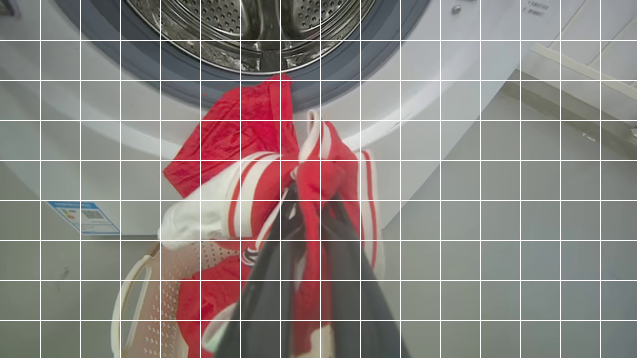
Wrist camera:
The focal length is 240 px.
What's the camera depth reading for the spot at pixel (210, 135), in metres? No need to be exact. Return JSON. {"answer_m": 0.29}
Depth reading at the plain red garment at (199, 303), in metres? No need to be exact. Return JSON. {"answer_m": 0.36}
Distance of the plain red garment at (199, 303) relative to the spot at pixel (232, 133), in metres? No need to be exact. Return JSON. {"answer_m": 0.27}
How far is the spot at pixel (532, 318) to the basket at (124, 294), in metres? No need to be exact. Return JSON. {"answer_m": 0.75}
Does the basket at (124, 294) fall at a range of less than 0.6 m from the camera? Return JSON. {"answer": true}
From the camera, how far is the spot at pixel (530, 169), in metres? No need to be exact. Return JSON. {"answer_m": 0.86}
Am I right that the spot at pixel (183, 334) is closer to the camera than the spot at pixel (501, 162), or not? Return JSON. {"answer": true}
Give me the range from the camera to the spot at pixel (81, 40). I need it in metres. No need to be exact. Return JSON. {"answer_m": 0.22}
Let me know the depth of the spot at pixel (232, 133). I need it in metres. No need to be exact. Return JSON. {"answer_m": 0.29}
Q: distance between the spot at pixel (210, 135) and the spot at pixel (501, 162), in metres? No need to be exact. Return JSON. {"answer_m": 0.97}
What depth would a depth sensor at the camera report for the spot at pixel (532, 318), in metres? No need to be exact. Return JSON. {"answer_m": 0.50}
